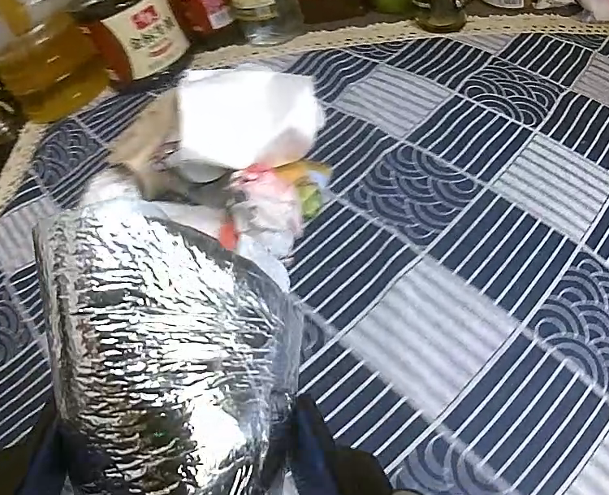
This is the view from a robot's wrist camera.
Query: How far is the point at <498, 423> from me, looking through this camera?
Result: Approximately 23.5 cm
Query: Tell me the distance from the viewpoint to the point at <9, 267>.
Result: Approximately 36.8 cm
Query: What is the depth value of the point at <467, 45>?
Result: Approximately 42.6 cm
